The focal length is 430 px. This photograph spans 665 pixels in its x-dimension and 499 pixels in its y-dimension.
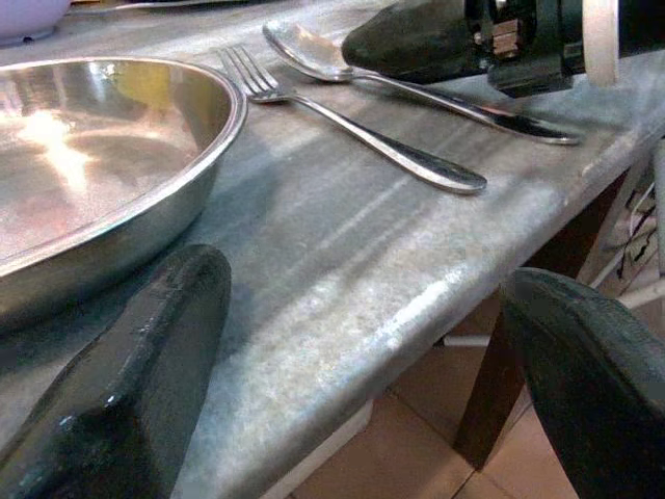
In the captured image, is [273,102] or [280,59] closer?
[273,102]

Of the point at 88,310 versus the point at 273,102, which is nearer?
the point at 88,310

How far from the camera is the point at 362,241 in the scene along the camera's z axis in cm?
12.2

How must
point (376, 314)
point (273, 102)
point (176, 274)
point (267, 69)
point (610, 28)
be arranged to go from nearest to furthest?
point (176, 274) < point (376, 314) < point (610, 28) < point (273, 102) < point (267, 69)

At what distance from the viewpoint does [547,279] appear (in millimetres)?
89

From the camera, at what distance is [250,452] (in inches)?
3.09

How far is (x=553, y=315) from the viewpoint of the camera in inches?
3.13

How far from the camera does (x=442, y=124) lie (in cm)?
17.6

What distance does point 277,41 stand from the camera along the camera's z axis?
0.849 feet

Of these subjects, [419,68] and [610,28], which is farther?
[419,68]

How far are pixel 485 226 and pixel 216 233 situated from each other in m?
0.081

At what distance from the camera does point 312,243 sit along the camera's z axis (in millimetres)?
123

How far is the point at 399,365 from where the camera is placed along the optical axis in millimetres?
100

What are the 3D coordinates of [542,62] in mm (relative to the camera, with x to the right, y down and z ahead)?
(78, -71, 162)

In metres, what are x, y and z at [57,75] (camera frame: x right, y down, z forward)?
(-0.116, -0.071, 0.171)

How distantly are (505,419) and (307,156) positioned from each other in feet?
2.066

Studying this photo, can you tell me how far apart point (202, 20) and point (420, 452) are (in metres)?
0.770

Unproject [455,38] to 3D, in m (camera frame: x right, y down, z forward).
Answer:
(0.049, -0.088, 0.176)

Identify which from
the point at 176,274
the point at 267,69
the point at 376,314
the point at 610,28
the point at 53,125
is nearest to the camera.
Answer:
the point at 176,274

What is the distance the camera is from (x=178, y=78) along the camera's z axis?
6.54 inches

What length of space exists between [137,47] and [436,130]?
0.789 ft

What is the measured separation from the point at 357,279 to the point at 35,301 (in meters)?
0.074

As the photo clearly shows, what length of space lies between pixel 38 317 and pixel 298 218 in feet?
0.236
